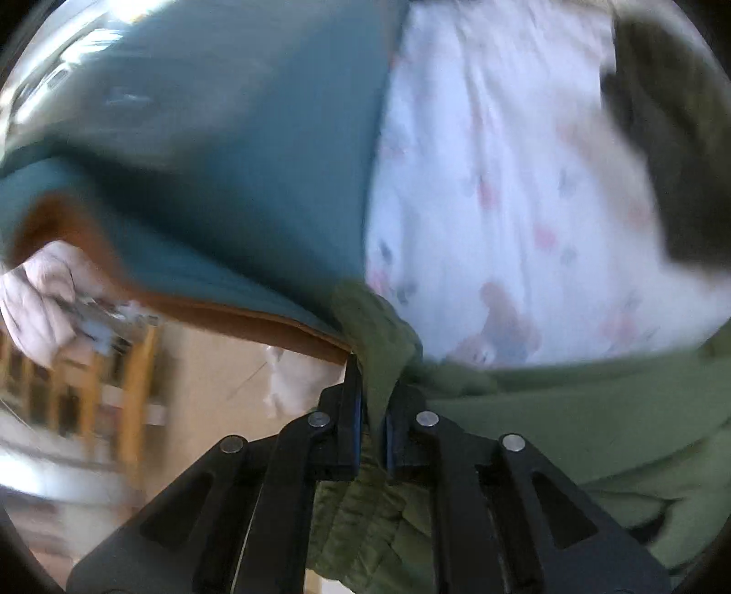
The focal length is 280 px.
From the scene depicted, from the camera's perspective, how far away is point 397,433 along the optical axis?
72 millimetres

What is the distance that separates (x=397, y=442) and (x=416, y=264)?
0.345ft

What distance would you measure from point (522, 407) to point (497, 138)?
183 mm

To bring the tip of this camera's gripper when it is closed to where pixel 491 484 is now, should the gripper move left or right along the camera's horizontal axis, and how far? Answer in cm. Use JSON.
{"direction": "right", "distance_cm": 3.3}

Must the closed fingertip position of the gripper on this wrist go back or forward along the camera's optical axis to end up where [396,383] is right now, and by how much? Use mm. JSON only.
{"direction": "back", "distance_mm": 38}

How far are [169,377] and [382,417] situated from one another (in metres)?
1.253

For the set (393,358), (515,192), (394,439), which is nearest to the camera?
(394,439)

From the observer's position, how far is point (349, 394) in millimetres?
87

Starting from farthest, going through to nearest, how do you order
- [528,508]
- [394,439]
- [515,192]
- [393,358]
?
[515,192]
[393,358]
[394,439]
[528,508]

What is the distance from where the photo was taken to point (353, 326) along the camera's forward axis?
0.354 ft

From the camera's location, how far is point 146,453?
2.879 ft

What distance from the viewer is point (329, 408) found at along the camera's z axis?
0.081m

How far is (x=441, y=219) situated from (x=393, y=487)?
14.4 centimetres

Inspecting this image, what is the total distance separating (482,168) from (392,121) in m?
0.091

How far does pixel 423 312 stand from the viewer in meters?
0.146

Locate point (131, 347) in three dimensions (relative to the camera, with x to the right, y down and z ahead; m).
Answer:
(-1.095, 0.247, 0.967)

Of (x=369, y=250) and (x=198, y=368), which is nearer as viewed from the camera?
(x=369, y=250)

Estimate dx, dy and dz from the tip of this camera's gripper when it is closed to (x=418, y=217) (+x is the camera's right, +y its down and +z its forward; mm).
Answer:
(32, -81, 33)

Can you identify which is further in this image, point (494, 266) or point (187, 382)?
point (187, 382)

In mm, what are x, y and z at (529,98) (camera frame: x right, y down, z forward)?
(153, -184, 182)

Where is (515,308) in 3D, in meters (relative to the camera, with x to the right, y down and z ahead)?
(0.080, 0.007, 0.135)

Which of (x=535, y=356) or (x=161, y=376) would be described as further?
(x=161, y=376)

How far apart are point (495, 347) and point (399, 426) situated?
85mm

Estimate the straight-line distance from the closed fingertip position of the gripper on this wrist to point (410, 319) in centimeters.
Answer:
3.6

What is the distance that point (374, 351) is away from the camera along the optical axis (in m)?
0.100

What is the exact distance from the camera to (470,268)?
0.147m

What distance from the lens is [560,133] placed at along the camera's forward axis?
0.157m
